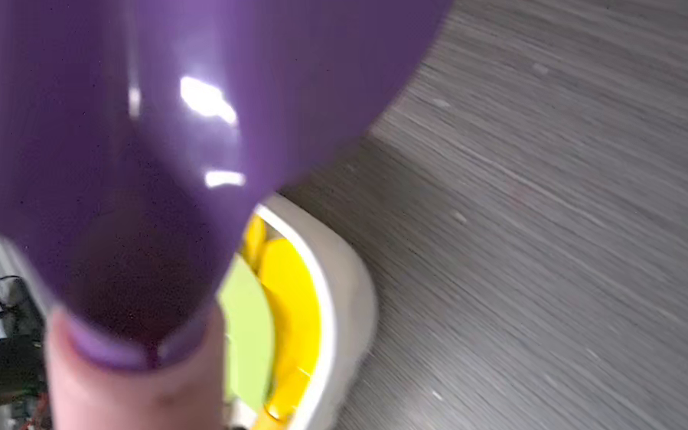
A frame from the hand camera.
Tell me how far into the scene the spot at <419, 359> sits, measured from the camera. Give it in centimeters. Its depth is about 30.4 centimeters.
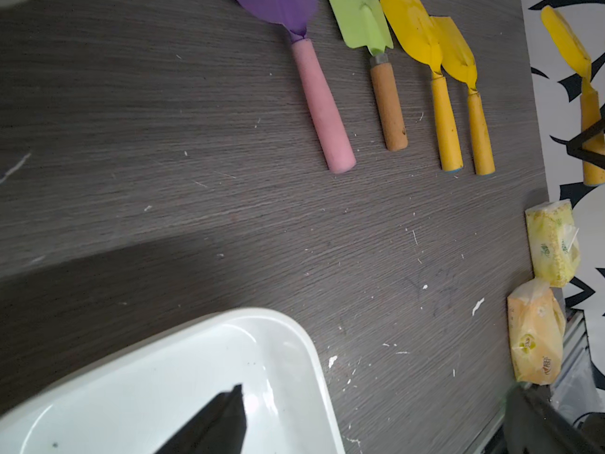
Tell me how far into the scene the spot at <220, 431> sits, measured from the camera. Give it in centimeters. Its depth is about 9.1 centimeters.
